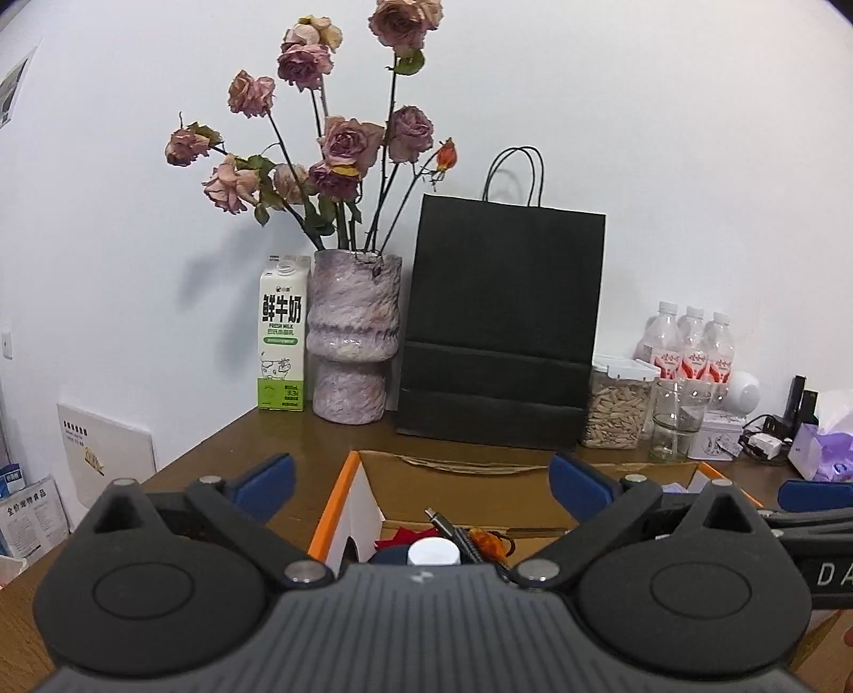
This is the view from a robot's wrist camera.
- Width across the black paper bag at (505, 280), please.
A) 49.1 centimetres
B) 25.2 centimetres
C) 95.5 centimetres
- B) 25.2 centimetres
- Need depth of the milk carton at (282, 309) from the camera.
A) 55.6 centimetres
B) 105.2 centimetres
- A) 55.6 centimetres
- The white bottle cap at (433, 549) and the black paper bag at (505, 280): which of them is farther from the lens?
A) the black paper bag
B) the white bottle cap
- A) the black paper bag
